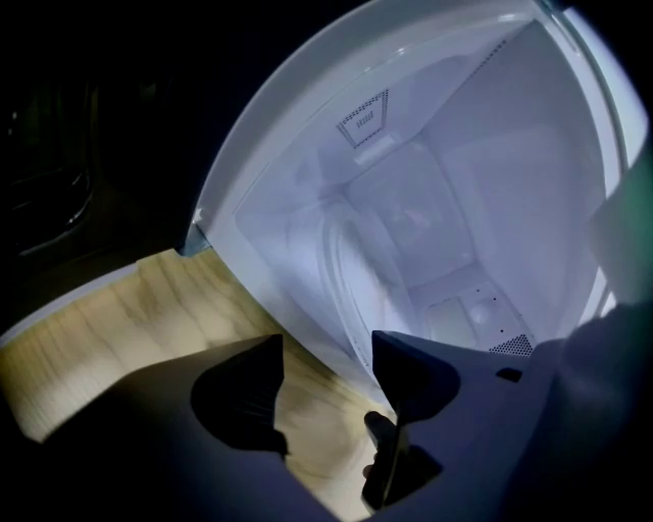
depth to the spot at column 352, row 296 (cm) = 14.1
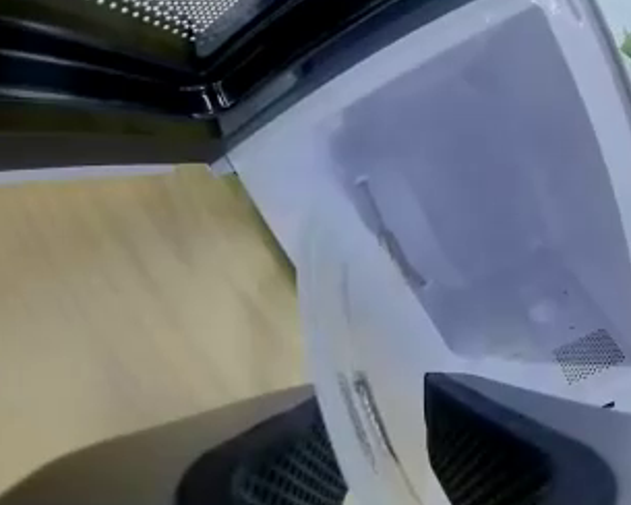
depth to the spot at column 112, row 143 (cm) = 13.0
